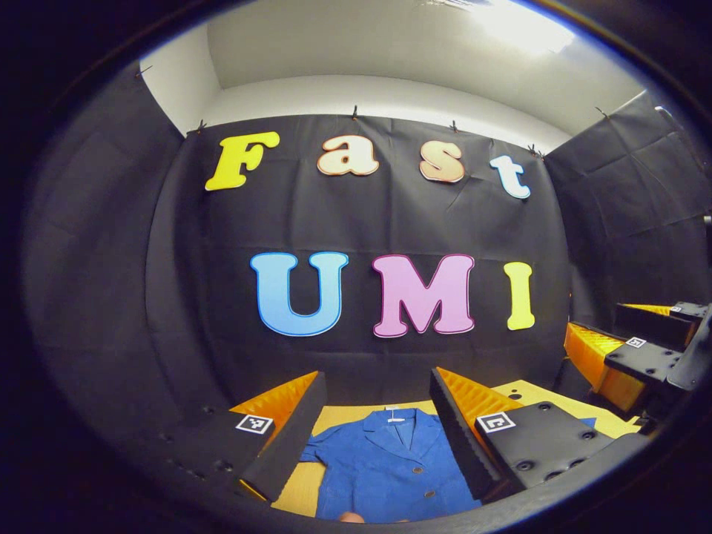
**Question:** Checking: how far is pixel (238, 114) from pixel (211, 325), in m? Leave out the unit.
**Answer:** 1.252

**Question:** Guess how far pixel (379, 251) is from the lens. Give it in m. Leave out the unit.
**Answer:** 0.840

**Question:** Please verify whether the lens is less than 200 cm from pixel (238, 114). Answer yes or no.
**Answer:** Yes.

